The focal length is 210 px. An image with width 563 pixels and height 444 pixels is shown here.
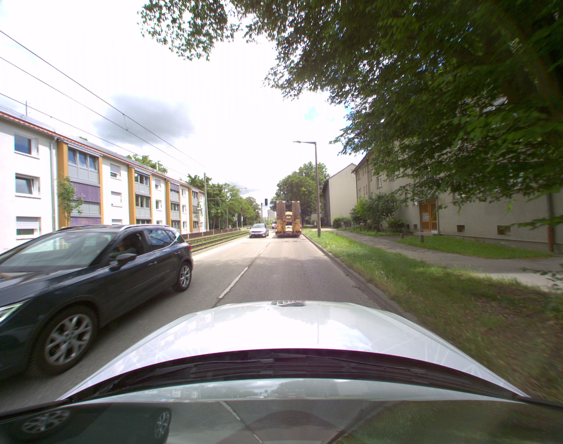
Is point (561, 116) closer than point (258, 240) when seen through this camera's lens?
Yes

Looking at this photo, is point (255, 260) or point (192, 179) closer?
point (255, 260)

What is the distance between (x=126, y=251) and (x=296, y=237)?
17.0 m

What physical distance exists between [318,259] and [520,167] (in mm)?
6252

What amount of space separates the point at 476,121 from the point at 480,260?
253 inches

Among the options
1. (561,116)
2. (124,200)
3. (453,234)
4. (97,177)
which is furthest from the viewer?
(124,200)

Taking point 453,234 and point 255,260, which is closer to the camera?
point 255,260

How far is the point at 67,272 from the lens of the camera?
249cm

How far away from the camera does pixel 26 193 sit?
1366 centimetres

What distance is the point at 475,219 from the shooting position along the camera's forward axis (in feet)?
32.5

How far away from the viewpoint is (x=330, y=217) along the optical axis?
1670 inches

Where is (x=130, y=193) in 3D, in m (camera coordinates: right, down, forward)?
(-16.17, -2.80, 22.04)

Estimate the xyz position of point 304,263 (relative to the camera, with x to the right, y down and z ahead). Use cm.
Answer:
(68, 155, 771)

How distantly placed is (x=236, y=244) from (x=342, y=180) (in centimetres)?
3205

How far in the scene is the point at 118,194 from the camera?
21030 mm

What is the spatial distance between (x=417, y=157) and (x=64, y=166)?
22123 mm

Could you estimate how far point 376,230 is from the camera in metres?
20.0

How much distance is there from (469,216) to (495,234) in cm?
158

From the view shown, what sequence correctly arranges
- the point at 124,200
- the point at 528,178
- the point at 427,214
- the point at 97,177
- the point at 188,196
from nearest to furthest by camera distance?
the point at 528,178 → the point at 427,214 → the point at 97,177 → the point at 124,200 → the point at 188,196

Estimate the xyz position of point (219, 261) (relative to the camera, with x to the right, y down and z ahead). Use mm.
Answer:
(-2609, 1615, 8386)

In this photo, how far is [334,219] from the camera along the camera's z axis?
3575cm

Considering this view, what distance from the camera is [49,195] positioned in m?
14.8

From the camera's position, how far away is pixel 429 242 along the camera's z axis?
982 centimetres
